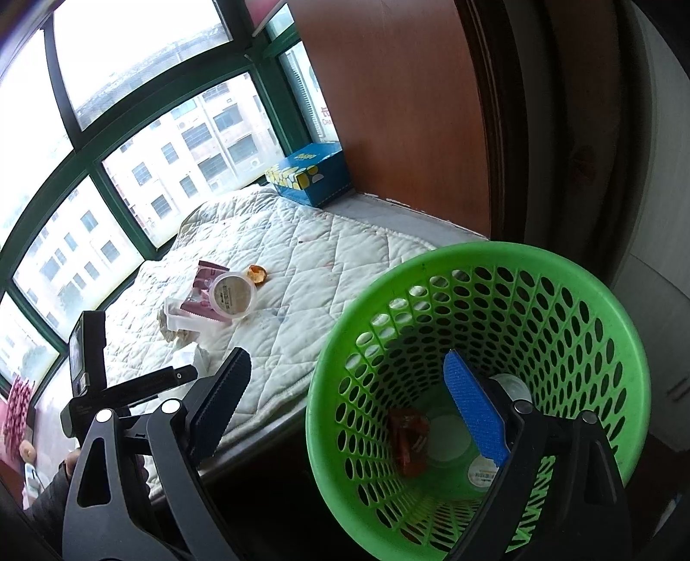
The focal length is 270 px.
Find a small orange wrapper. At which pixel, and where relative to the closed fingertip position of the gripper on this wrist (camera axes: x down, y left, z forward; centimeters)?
(256, 274), offset (-4.4, 14.3, 27.2)

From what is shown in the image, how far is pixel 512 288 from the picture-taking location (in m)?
0.23

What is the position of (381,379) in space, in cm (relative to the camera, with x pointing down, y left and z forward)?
(10.5, -3.5, 26.3)

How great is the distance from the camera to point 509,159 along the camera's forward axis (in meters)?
0.24

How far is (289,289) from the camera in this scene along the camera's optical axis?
0.36 meters

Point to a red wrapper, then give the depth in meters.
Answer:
(410,436), 0.280 meters

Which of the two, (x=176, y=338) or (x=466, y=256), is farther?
(x=176, y=338)

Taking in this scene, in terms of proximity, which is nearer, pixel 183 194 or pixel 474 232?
pixel 474 232

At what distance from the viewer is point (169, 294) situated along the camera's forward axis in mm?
500

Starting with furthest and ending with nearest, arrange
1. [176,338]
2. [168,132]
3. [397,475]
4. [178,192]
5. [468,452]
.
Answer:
1. [178,192]
2. [168,132]
3. [176,338]
4. [468,452]
5. [397,475]

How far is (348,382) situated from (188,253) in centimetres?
61.1

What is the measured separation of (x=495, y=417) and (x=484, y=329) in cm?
24.8

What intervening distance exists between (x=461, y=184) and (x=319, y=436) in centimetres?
30.8

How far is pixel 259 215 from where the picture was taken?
1.988 feet

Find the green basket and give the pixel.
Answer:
(447, 402)

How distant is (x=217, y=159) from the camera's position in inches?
29.09

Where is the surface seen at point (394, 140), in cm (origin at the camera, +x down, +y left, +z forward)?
(-19.7, -6.7, 34.0)

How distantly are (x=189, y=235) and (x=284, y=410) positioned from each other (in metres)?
0.67

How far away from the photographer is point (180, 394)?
276 millimetres

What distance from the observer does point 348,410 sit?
0.650ft
